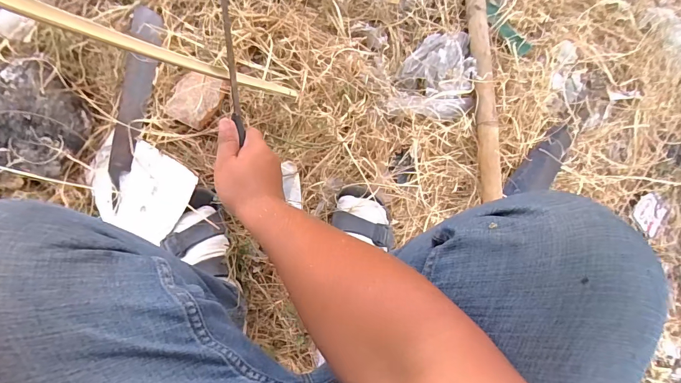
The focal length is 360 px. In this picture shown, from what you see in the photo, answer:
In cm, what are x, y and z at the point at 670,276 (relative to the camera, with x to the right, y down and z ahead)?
(65.4, 16.9, 71.6)

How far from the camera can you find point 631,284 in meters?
0.245

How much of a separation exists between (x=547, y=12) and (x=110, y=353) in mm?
827

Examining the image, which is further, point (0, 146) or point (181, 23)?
point (181, 23)

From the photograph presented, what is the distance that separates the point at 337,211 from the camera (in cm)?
62.3

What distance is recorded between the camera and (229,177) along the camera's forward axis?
1.293 ft

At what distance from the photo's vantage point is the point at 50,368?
0.670 ft

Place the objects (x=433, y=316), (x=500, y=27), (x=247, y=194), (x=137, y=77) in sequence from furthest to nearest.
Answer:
(x=500, y=27), (x=137, y=77), (x=247, y=194), (x=433, y=316)

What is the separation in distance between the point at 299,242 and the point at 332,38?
1.469 ft

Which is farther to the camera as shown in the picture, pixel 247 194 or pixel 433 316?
pixel 247 194

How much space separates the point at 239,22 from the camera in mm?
599

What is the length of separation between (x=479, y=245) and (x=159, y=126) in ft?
1.771

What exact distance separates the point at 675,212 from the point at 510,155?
0.393 m

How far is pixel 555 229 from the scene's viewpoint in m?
0.264

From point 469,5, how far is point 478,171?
30.1cm

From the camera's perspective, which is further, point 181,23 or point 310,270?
point 181,23

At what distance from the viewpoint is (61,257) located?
222 millimetres

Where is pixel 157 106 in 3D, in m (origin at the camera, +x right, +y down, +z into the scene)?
(-0.308, -0.143, 0.606)

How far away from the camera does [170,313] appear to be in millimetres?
259

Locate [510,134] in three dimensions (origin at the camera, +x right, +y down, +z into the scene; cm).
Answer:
(30.5, -10.2, 64.8)

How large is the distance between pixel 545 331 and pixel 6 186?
72.3 centimetres

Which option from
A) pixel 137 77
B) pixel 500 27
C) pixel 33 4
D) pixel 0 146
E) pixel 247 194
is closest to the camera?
pixel 33 4

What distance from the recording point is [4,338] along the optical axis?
0.194 meters
